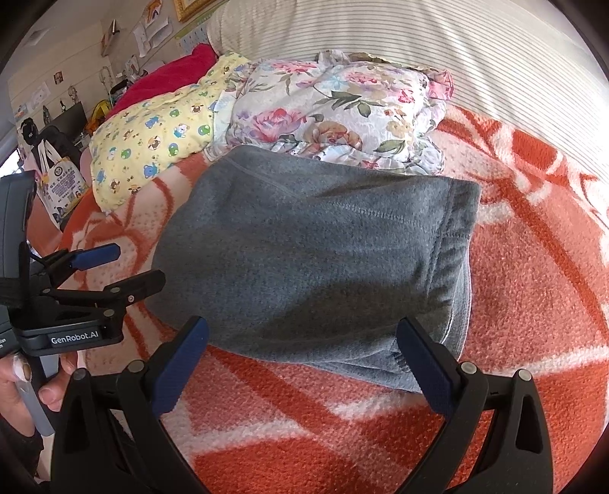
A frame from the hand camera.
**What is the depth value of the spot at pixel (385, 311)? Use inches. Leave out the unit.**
6.1

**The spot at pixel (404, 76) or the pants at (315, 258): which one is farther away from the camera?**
spot at pixel (404, 76)

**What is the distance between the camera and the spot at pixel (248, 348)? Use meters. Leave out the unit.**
0.160

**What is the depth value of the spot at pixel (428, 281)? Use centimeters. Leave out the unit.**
16.0

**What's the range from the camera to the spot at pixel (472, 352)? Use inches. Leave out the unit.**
6.1

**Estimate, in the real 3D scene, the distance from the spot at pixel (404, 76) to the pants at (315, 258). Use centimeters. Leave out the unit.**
39.2

